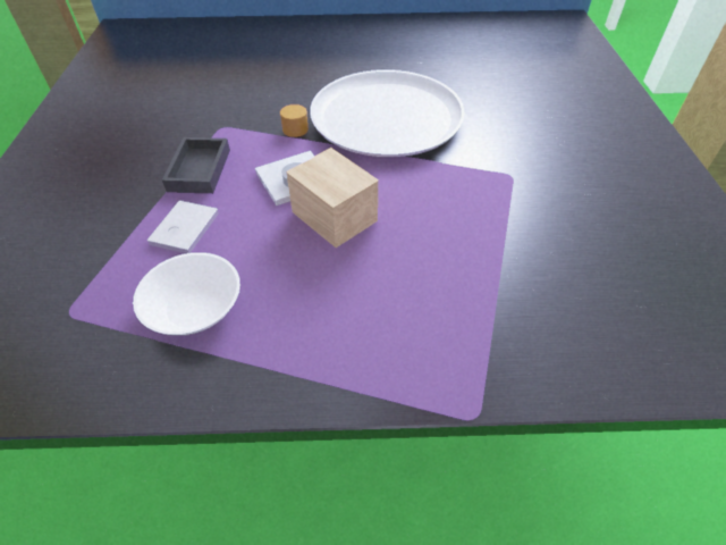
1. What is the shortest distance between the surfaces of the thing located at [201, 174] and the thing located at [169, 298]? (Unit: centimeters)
15.4
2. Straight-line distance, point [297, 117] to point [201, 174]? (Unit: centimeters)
18.3
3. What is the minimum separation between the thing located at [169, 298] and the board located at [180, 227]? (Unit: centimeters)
4.0
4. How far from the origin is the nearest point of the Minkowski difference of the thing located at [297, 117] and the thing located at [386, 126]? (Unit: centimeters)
0.7
